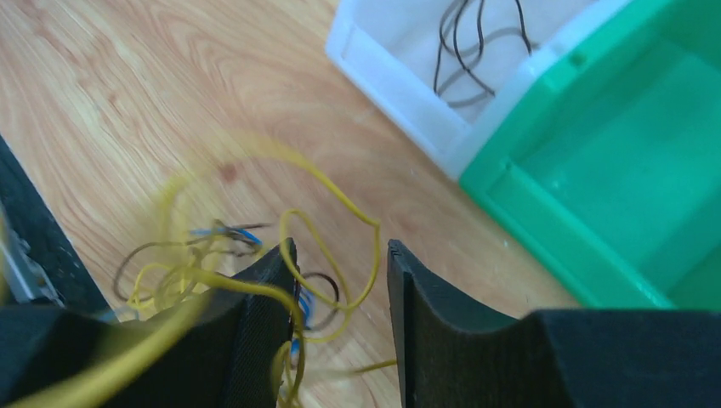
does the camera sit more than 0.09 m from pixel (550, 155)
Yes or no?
yes
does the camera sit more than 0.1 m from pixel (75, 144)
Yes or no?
yes
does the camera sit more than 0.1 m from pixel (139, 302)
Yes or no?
yes
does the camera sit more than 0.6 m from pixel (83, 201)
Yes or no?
no
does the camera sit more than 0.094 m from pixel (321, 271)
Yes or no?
yes
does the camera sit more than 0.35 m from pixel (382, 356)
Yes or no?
no
